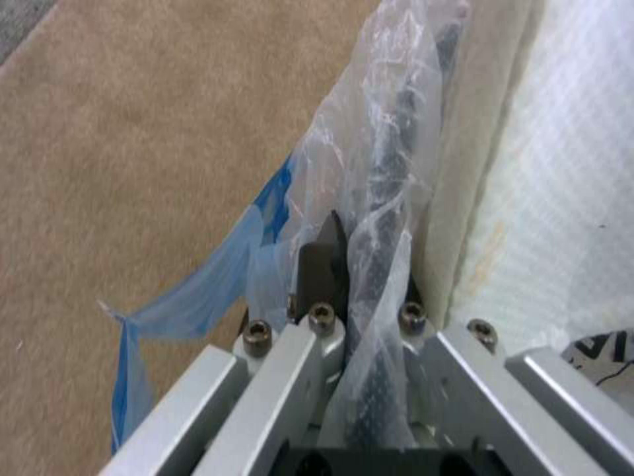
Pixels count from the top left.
Q: what is distance of the point at 123,87 to the camera
A: ~16.7 inches
Q: What is the distance between the camera and the point at 37,396?
A: ~11.5 inches
Q: For this image, determine the depth of the point at 39,47.
A: ~16.0 inches
